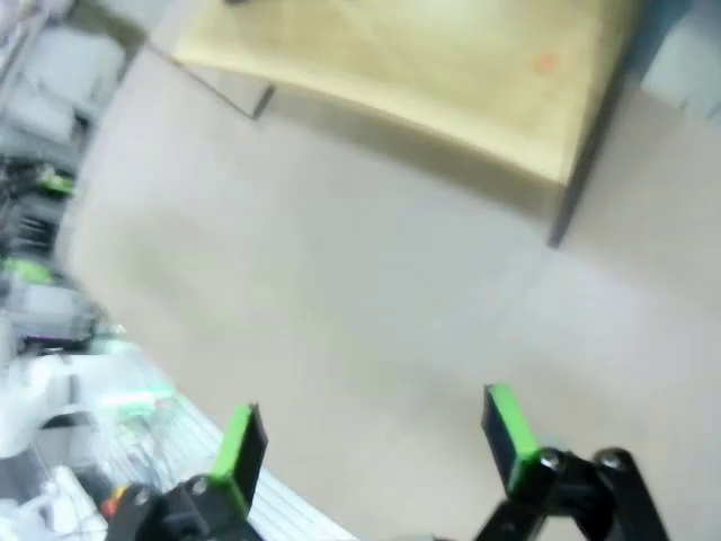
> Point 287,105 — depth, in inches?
17.6 in
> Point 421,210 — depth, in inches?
14.3 in
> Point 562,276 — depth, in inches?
11.8 in
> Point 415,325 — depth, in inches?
14.2 in
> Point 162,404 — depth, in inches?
26.4 in
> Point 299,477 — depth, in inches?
16.3 in
